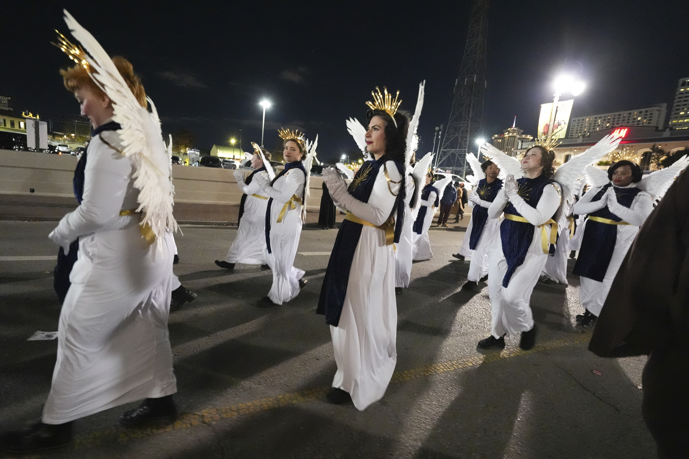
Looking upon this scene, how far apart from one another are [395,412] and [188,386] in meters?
1.46

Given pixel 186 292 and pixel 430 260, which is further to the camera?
pixel 430 260

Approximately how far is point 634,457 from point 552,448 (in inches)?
18.9

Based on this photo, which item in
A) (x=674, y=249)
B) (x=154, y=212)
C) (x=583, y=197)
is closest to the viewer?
(x=674, y=249)

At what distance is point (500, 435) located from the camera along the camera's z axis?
7.46 feet

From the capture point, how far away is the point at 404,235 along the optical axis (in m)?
5.13

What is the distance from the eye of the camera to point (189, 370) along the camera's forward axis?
268 centimetres

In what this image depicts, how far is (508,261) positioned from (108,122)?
3337 mm

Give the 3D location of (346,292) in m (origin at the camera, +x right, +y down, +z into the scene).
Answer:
(0.01, 0.42, 2.37)

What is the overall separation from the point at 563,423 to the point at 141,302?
113 inches

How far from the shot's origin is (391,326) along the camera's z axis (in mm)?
2531

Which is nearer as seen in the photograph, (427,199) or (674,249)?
(674,249)

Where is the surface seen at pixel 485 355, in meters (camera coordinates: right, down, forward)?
(1.36, 1.22, 3.40)

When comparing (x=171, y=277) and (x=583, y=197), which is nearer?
(x=171, y=277)

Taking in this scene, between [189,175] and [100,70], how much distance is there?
35.5ft

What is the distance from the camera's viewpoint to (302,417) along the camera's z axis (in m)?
2.26

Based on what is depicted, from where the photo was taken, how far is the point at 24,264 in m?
4.64

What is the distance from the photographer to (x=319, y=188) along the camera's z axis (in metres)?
13.8

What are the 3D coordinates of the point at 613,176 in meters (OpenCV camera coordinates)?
(3.35, -0.66, 4.38)

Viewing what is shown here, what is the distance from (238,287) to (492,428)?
335 centimetres

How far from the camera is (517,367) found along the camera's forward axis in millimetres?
3205

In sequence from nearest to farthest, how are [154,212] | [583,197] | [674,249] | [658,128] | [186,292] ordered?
[674,249], [154,212], [186,292], [583,197], [658,128]

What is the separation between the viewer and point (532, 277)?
3.34 metres
